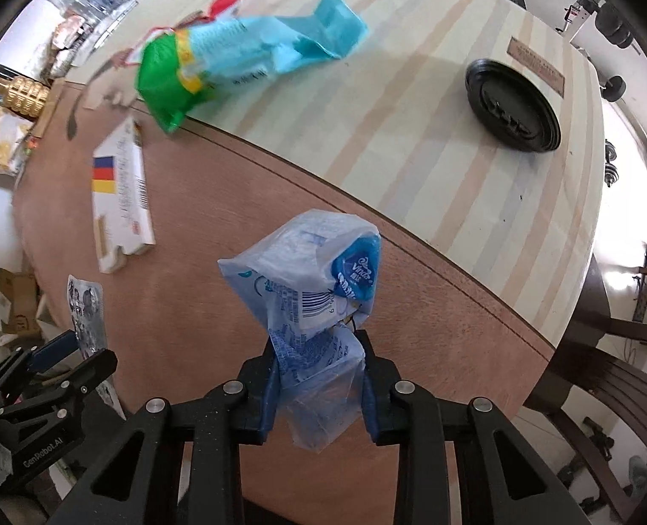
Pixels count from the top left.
- nearest pick (the spot at pixel (x=178, y=139), the spot at pixel (x=510, y=228)): spot at pixel (x=510, y=228)
- the spot at pixel (x=413, y=325) depth from viewpoint (mm): 187
- the spot at pixel (x=283, y=131) distance from lens (mm): 198
- sensor-to-spot at pixel (x=149, y=365) distance (mm): 209
